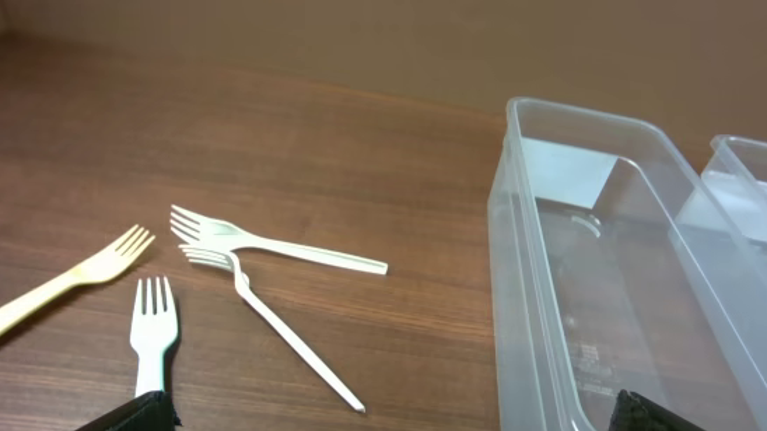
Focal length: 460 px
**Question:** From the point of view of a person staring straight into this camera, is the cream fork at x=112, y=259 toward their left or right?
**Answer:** right

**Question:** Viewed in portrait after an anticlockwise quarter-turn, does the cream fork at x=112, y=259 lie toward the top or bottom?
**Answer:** bottom

